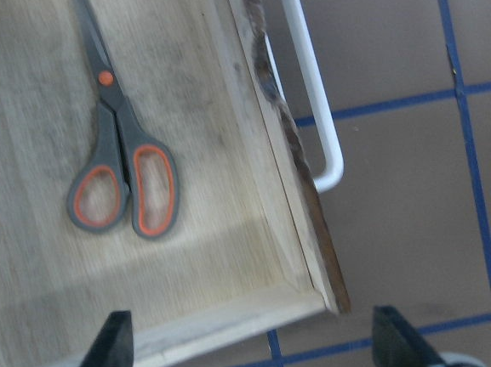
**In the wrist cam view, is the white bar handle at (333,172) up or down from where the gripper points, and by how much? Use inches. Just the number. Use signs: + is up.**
1.8

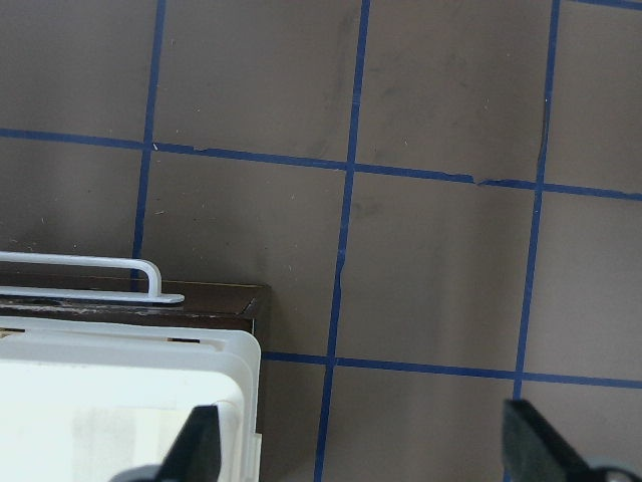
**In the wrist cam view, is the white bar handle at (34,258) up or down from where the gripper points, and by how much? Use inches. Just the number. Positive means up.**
0.6

